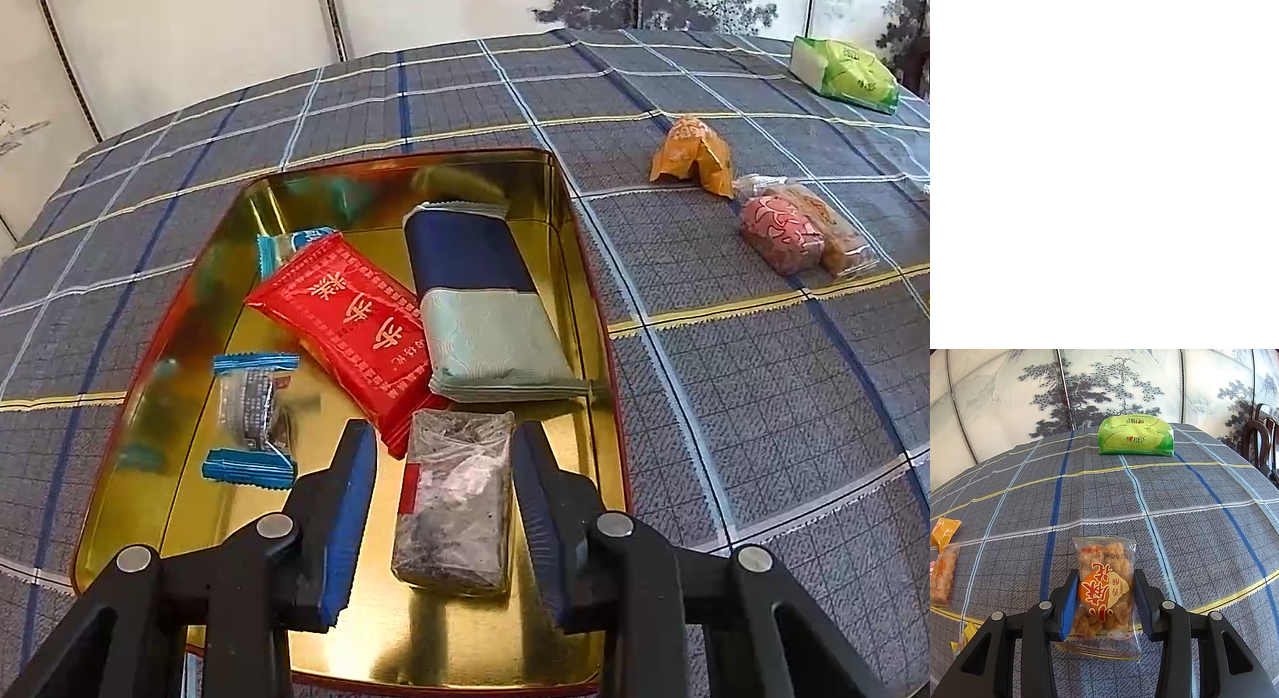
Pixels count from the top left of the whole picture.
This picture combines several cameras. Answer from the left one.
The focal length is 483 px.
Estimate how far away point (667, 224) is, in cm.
26.5
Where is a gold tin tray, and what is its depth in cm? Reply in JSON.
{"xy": [448, 634], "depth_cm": 13.7}
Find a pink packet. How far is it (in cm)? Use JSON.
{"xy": [780, 233], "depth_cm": 21.8}
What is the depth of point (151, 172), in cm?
43.0
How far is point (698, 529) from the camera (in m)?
0.15
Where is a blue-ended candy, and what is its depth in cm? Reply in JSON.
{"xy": [250, 414], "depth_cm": 18.1}
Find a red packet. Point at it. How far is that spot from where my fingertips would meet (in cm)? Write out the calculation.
Where the fingertips would meet: pixel (443, 437), depth: about 13.1 cm
Red packet: pixel (355, 327), depth: about 21.0 cm
Ahead = object depth - fingertip depth = 21.0 - 13.1 = 7.9 cm
Right of the fingertips: about -3.9 cm
Down from the fingertips: about -2.8 cm
Distance = sqrt(ahead^2 + right^2 + down^2) = sqrt(7.9^2 + (-3.9)^2 + (-2.8)^2) = 9.2 cm
